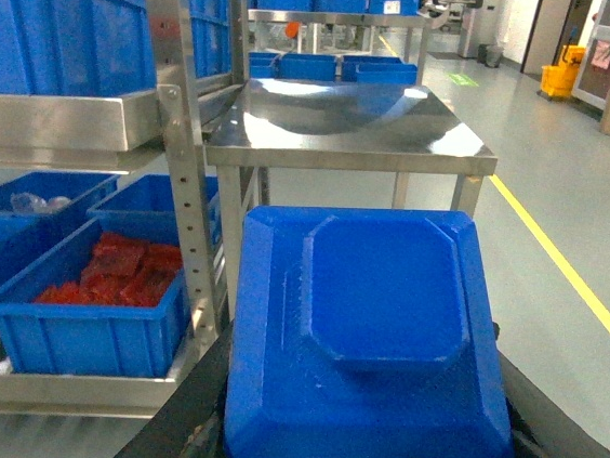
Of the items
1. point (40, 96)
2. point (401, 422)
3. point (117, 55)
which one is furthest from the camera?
point (117, 55)

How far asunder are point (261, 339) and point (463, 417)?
31mm

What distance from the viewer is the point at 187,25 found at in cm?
68.1

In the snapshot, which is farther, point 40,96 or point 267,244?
point 40,96

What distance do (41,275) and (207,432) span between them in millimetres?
1077

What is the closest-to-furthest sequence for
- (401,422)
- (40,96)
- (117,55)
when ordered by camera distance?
(401,422) < (40,96) < (117,55)

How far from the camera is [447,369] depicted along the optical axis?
6.3 centimetres

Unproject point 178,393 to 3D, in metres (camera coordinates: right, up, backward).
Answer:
(-0.020, -0.026, -0.068)

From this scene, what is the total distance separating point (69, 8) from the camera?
1.977 feet

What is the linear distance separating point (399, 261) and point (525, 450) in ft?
0.12

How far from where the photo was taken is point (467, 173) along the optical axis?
0.83m

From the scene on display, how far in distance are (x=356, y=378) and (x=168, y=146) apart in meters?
0.73

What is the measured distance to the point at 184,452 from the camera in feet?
0.21

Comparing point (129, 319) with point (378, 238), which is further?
point (129, 319)

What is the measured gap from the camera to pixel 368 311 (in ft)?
0.21

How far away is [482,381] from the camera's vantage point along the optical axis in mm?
74

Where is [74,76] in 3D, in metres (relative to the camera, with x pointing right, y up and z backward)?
(-0.322, 0.213, -0.622)

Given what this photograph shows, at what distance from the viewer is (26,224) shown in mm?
1225

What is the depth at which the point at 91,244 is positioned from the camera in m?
1.19

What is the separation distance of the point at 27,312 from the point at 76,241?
0.34 meters

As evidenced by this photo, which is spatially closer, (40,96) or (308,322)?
(308,322)

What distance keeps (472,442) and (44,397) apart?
3.364 feet

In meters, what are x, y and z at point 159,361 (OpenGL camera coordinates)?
(-0.287, -0.262, -0.869)
